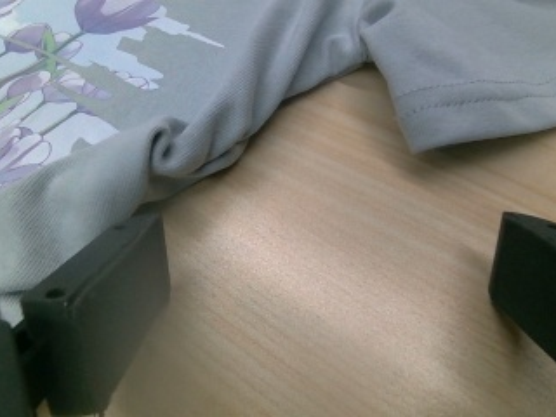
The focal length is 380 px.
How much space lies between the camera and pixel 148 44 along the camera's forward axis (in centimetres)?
14.4

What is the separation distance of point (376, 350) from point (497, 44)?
0.394ft

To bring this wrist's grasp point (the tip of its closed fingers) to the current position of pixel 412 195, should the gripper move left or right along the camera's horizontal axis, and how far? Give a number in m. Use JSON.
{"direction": "right", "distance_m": 0.026}

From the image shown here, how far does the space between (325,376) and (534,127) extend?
100mm

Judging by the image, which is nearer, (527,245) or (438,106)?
(527,245)

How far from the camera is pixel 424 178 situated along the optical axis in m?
0.113

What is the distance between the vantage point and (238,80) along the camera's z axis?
114 millimetres

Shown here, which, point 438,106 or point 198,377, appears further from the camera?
point 438,106

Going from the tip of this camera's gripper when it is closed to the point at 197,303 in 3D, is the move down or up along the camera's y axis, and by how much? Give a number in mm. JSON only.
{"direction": "down", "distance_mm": 18}

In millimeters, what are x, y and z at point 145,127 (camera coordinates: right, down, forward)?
(-32, -19, 91)

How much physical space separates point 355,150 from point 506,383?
0.074 meters

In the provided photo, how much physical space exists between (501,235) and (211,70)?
0.350 feet

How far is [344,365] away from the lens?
0.089 metres

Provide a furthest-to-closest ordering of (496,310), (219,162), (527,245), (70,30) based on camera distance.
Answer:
1. (70,30)
2. (219,162)
3. (496,310)
4. (527,245)

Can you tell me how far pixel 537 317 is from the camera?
7.1 centimetres

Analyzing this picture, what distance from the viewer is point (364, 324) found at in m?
0.094

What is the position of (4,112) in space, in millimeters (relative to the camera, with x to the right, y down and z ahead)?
(-91, -32, 129)

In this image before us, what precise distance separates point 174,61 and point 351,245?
9.3 cm

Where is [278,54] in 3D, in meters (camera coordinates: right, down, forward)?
(0.000, -0.050, 0.124)

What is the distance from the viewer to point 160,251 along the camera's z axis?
0.276 feet

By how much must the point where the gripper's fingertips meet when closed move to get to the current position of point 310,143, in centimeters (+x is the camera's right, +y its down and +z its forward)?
(-0.3, -2.7, 0.9)

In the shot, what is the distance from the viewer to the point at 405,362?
89 mm

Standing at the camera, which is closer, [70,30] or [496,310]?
[496,310]

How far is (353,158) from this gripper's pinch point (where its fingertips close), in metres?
0.025

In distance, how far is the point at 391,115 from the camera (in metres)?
0.125

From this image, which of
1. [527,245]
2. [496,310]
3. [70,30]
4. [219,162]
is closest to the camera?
[527,245]

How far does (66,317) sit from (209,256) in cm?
4.9
